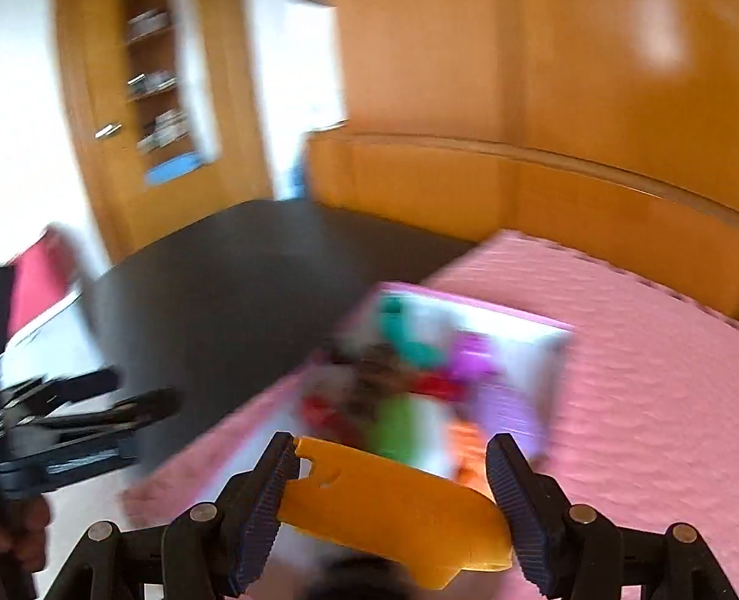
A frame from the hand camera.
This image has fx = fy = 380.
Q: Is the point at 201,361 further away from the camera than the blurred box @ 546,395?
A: yes
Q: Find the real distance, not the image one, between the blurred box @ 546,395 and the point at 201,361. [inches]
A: roughly 14.0in
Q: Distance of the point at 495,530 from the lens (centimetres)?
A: It's about 8.1cm away.
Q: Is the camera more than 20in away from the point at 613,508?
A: no
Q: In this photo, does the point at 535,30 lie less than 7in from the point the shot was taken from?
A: no
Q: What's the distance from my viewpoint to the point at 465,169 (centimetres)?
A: I'd estimate 55.8cm.
